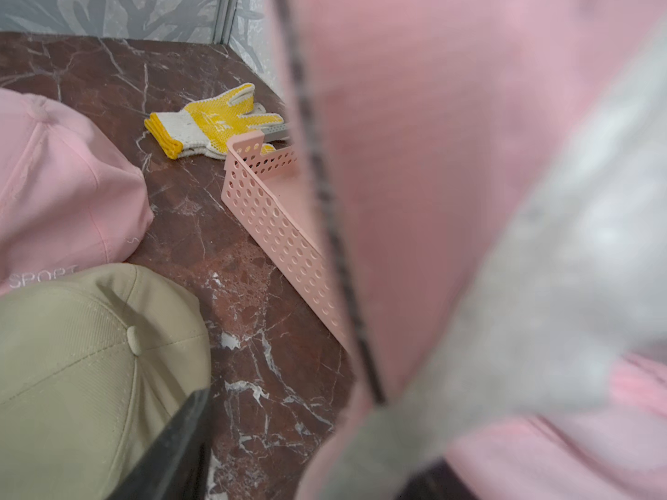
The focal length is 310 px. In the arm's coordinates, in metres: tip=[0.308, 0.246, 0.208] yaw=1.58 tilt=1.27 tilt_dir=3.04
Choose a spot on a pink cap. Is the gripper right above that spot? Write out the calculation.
Pink cap: at (3, 200)
Where the gripper would land: (193, 491)
Gap right in the image ~ -0.168 m
Gap up in the image ~ 0.121 m
Image right, in the arm's axes = (cos(yaw), sin(yaw)) = (cos(1.58), sin(1.58)) = (-0.009, 1.000)
Image up, in the arm's axes = (-sin(yaw), cos(yaw)) = (-1.000, -0.009)
Move = gap right * image right + gap up * image up = -0.168 * (-0.009, 1.000) + 0.121 * (-1.000, -0.009) = (-0.119, -0.169) m
Target = tip + move = (0.308, 0.246) + (-0.119, -0.169) = (0.189, 0.077) m
Length of the move = sqrt((-0.119)**2 + (-0.169)**2) = 0.207 m
Lined up (within 0.02 m)? 0.207 >= 0.02, so no
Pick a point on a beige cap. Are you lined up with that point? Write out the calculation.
Beige cap: at (34, 409)
Where the gripper would land: (193, 491)
Gap right in the image ~ -0.094 m
Gap up in the image ~ 0.013 m
Image right, in the arm's axes = (cos(yaw), sin(yaw)) = (cos(1.58), sin(1.58)) = (-0.009, 1.000)
Image up, in the arm's axes = (-sin(yaw), cos(yaw)) = (-1.000, -0.009)
Move = gap right * image right + gap up * image up = -0.094 * (-0.009, 1.000) + 0.013 * (-1.000, -0.009) = (-0.012, -0.094) m
Target = tip + move = (0.308, 0.246) + (-0.012, -0.094) = (0.296, 0.152) m
Length of the move = sqrt((-0.012)**2 + (-0.094)**2) = 0.095 m
Lined up (within 0.02 m)? 0.095 >= 0.02, so no
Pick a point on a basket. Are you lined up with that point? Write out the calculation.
Basket: at (267, 198)
Where the gripper would land: (193, 491)
Gap right in the image ~ 0.015 m
Gap up in the image ~ 0.230 m
Image right, in the arm's axes = (cos(yaw), sin(yaw)) = (cos(1.58), sin(1.58)) = (-0.009, 1.000)
Image up, in the arm's axes = (-sin(yaw), cos(yaw)) = (-1.000, -0.009)
Move = gap right * image right + gap up * image up = 0.015 * (-0.009, 1.000) + 0.230 * (-1.000, -0.009) = (-0.230, 0.013) m
Target = tip + move = (0.308, 0.246) + (-0.230, 0.013) = (0.078, 0.259) m
Length of the move = sqrt((-0.230)**2 + 0.013**2) = 0.230 m
Lined up (within 0.02 m)? 0.230 >= 0.02, so no
